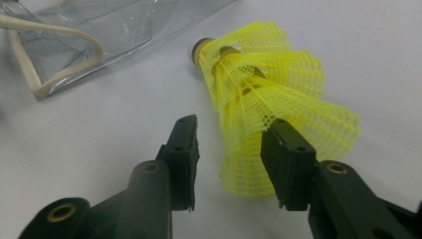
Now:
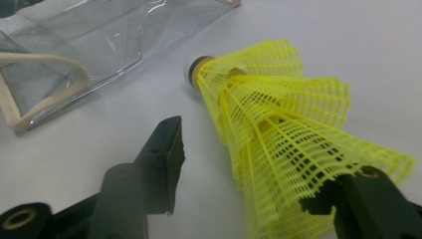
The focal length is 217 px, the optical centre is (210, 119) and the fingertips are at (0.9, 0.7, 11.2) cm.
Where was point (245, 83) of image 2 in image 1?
[237, 58]
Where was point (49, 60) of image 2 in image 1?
[72, 34]
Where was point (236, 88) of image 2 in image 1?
[229, 63]
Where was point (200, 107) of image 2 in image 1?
[200, 82]
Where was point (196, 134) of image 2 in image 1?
[196, 106]
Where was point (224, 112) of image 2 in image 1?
[218, 82]
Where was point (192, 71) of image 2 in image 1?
[195, 51]
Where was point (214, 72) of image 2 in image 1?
[212, 49]
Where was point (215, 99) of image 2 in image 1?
[210, 69]
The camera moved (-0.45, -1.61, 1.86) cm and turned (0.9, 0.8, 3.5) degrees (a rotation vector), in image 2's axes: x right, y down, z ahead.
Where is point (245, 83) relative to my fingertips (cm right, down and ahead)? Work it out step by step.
In image 1: (237, 58)
Lens distortion: small
With the camera's turn undone = (237, 58) rotated by (-0.9, -0.8, -3.5) degrees = (230, 60)
Disparity in y = 60 - 83 = -23 px
Pixels from centre = 60 - 119 = -59 px
Depth = (focal length · move down - pixels from centre · move ahead) / disparity = (217 · (-1.61) - (-59) · 1.86) / (-23) = (-349.37 - (-109.74)) / (-23) = -239.63 / (-23) = 10.4 cm
Right of the camera = (x - centre x) · depth / focal length = (245 - 210) · 10.4 / 217 = 1.7 cm
Down from the camera = (y - centre y) · depth / focal length = (83 - 119) · 10.4 / 217 = -1.7 cm
From the fingertips = (right, down, depth) - fingertips = (1.7, -1.7, 10.4) - (0.9, 0.7, 11.2) = (0.8, -2.4, -0.8) cm
Is that point where the fingertips would close? no
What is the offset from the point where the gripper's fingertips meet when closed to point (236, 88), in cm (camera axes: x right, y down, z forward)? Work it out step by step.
In image 1: (229, 63)
Lens distortion: small
With the camera's turn undone = (229, 63) rotated by (-0.9, -0.8, -3.5) degrees = (223, 66)
Disparity in y = 66 - 88 = -22 px
Pixels from centre = 66 - 119 = -53 px
Depth = (focal length · move down - pixels from centre · move ahead) / disparity = (217 · (-1.61) - (-53) · 1.86) / (-22) = (-349.37 - (-98.58)) / (-22) = -250.79 / (-22) = 11.4 cm
Right of the camera = (x - centre x) · depth / focal length = (236 - 210) · 11.4 / 217 = 1.4 cm
Down from the camera = (y - centre y) · depth / focal length = (88 - 119) · 11.4 / 217 = -1.6 cm
From the fingertips = (right, down, depth) - fingertips = (1.4, -1.6, 11.4) - (0.9, 0.7, 11.2) = (0.5, -2.3, 0.2) cm
Is that point where the fingertips would close? no
